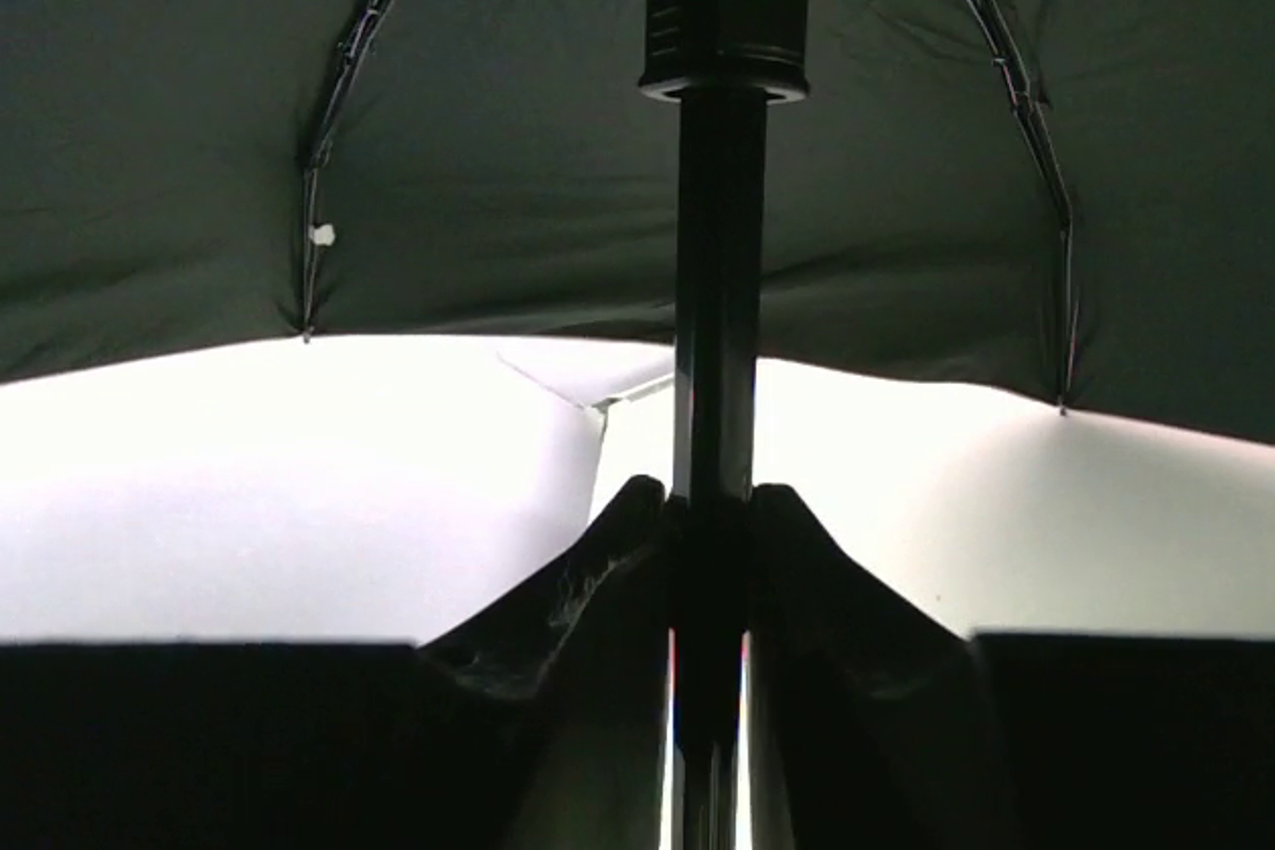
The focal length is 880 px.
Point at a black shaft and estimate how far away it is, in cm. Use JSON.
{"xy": [722, 120], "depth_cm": 11.8}
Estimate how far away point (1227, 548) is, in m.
0.417
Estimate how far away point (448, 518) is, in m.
0.758
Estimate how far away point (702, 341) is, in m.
0.118
